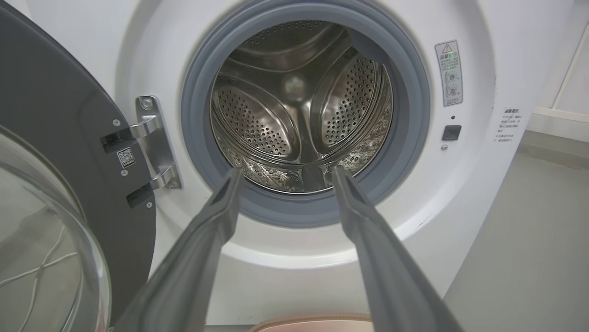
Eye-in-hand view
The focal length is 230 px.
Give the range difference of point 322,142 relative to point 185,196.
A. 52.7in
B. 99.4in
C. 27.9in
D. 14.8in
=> D.
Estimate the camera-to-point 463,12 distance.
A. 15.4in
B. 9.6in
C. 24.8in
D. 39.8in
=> B.
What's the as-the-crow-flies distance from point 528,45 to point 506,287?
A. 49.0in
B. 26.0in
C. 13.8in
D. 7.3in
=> B.
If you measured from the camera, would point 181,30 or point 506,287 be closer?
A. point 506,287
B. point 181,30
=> B.
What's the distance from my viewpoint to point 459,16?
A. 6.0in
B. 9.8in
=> B.
